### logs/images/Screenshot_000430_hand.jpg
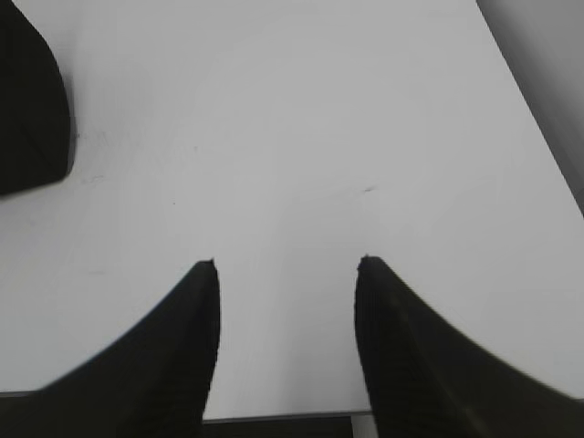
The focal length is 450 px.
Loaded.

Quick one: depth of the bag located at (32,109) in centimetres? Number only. 36.7
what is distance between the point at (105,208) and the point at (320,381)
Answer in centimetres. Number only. 23.0
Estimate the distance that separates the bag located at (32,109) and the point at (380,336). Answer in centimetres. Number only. 36.9
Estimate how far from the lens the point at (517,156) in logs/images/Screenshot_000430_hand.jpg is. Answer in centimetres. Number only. 41.9
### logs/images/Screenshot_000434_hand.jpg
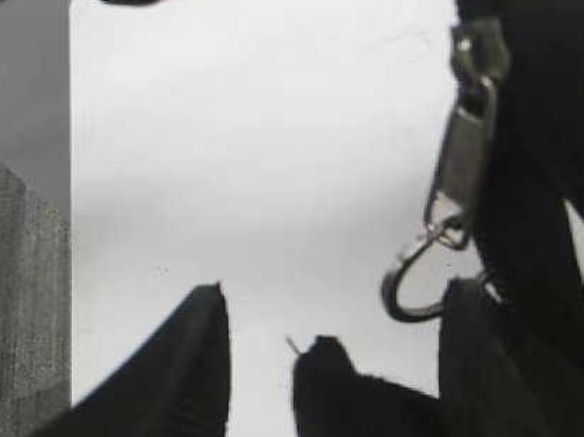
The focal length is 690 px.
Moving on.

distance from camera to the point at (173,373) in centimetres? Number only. 9.0
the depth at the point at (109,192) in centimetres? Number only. 43.1
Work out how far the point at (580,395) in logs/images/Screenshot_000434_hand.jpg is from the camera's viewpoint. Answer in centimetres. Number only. 8.2
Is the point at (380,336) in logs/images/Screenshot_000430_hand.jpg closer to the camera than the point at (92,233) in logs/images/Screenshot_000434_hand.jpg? yes
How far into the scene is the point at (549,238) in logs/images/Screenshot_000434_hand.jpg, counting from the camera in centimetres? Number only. 10.7
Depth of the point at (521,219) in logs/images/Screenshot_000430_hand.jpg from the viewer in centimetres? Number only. 38.2
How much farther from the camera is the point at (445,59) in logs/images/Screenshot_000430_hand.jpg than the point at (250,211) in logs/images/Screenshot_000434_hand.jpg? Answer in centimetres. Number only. 11.2
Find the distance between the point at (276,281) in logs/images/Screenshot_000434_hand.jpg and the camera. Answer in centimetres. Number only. 35.2
